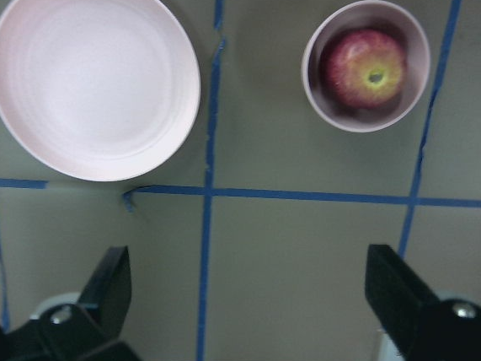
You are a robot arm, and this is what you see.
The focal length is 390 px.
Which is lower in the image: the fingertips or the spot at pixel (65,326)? the spot at pixel (65,326)
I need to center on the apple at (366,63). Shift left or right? right
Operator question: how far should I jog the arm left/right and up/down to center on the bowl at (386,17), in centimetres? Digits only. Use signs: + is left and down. [-14.0, -12.7]
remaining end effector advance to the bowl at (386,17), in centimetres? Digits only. 24.2
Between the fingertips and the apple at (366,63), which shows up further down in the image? the fingertips
